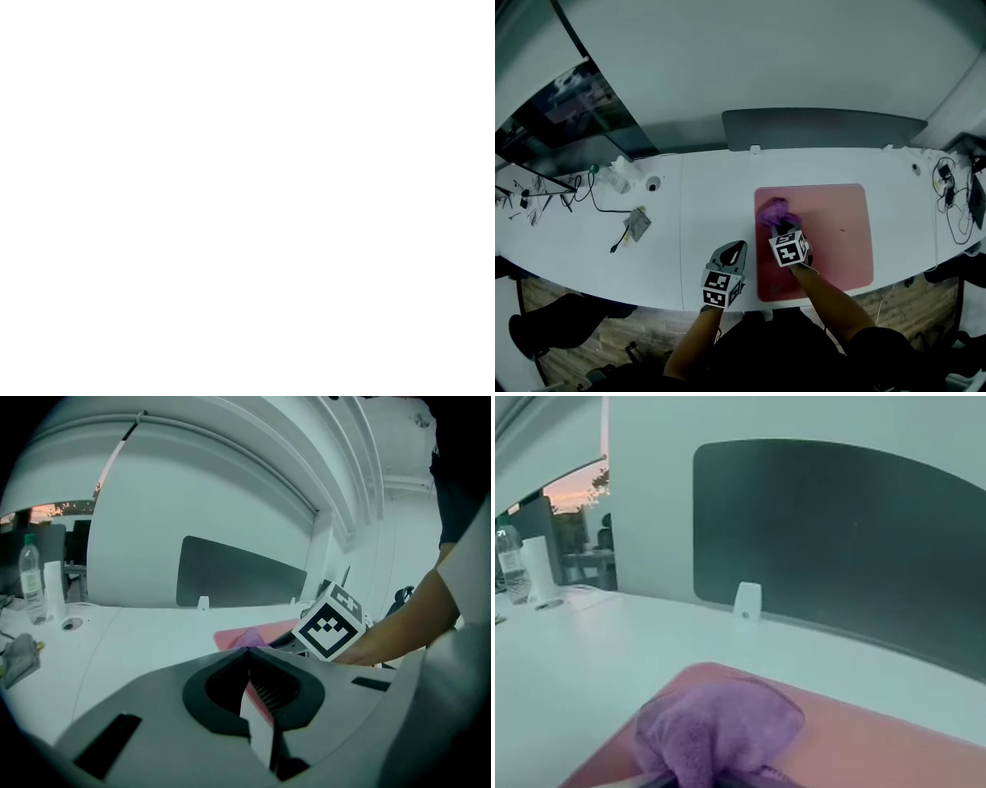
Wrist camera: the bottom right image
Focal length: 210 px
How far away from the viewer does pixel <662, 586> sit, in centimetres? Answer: 70.9cm
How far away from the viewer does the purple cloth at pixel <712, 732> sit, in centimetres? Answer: 9.2cm
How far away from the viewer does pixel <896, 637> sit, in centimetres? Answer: 27.8cm
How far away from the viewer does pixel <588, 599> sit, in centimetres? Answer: 40.3cm
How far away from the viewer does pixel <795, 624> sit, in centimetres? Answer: 33.4cm
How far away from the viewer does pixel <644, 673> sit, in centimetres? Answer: 18.6cm
